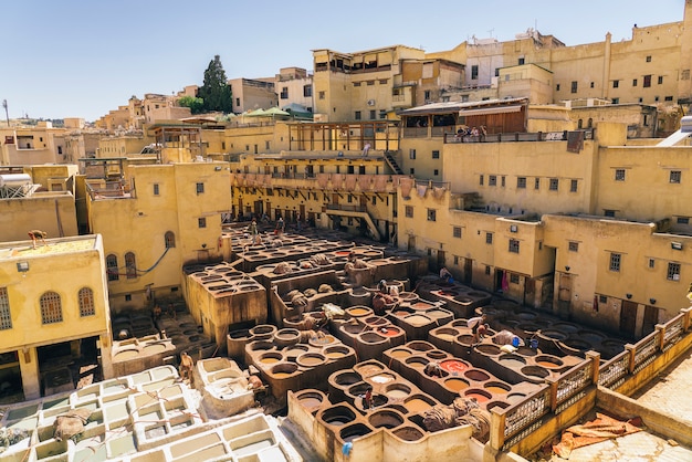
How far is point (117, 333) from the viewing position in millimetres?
28016

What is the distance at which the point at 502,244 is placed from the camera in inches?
1156

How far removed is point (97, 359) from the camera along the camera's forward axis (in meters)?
26.0

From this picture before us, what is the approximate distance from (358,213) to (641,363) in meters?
29.6

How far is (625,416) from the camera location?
14.1 meters

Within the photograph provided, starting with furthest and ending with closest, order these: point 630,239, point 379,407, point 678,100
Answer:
1. point 678,100
2. point 630,239
3. point 379,407

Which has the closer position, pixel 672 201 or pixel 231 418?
pixel 231 418

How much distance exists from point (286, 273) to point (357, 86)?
1351 inches

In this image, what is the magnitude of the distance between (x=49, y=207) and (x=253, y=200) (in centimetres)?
2691

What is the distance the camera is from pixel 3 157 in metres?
57.4

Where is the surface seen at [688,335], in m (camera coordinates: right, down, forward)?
(12.35, 3.77, 17.36)

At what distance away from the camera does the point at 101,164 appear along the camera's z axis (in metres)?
47.8

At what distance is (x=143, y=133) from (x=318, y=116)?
75.1 feet

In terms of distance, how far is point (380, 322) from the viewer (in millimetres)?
27625

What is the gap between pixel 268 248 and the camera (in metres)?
38.0

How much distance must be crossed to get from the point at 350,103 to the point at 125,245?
119 ft

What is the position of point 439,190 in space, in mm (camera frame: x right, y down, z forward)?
(6590, -2847, 33938)

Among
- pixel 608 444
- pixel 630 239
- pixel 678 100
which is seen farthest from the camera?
pixel 678 100

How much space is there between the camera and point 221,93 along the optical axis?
7244 centimetres

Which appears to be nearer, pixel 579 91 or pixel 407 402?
pixel 407 402

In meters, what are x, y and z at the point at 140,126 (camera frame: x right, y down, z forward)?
(-31.04, -15.81, 72.81)

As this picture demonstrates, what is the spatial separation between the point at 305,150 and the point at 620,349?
34.8 meters

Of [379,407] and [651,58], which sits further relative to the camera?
[651,58]
